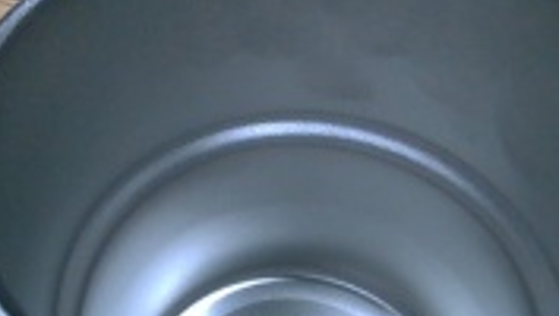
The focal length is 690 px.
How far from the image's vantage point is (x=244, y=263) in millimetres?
128

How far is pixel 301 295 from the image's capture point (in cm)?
13.0

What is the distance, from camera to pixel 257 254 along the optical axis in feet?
0.417

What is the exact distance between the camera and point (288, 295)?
0.130 m

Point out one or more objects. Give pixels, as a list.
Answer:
- steel cup [339,206]
